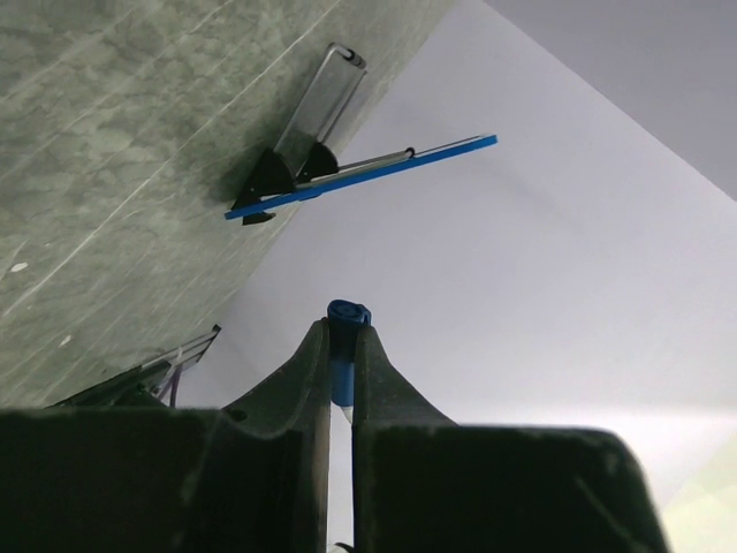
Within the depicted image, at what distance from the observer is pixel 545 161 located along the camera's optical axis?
76.9cm

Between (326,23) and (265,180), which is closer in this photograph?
(326,23)

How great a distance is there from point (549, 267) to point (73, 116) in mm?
745

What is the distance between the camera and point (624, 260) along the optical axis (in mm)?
786

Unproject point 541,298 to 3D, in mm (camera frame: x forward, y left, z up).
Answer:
(783, -304, -34)

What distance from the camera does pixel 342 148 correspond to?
2.291 ft

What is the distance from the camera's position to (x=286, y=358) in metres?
0.772

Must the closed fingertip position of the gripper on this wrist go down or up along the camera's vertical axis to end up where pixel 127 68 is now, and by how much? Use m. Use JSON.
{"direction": "up", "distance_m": 0.105}

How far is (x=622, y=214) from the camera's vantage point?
0.780 meters

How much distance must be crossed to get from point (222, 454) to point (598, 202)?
0.860m

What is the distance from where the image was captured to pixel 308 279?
76.3cm

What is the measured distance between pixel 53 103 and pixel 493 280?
70.1 cm

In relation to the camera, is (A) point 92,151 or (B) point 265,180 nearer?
(A) point 92,151

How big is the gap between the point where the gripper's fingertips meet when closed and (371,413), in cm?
7.3

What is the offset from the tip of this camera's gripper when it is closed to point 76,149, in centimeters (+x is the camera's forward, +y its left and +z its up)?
(4.1, 11.8, 7.3)

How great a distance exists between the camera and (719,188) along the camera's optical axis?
78.6cm

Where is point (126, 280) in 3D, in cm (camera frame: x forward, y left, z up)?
(31.8, 17.1, -0.1)

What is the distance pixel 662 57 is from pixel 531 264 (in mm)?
353

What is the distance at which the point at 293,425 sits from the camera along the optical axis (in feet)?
0.224

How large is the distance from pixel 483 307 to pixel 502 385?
0.144 meters

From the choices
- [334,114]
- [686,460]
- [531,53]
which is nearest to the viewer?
[334,114]

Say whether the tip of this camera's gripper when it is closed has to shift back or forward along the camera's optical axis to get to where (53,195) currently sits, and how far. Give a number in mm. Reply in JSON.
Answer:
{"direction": "forward", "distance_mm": 47}

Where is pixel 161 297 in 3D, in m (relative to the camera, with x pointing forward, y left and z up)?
(0.408, 0.186, -0.017)

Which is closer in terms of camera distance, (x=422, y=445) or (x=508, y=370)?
(x=422, y=445)

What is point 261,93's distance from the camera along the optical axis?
0.316 meters

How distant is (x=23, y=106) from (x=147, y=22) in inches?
2.31

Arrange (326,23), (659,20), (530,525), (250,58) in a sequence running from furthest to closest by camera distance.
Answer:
1. (659,20)
2. (326,23)
3. (250,58)
4. (530,525)
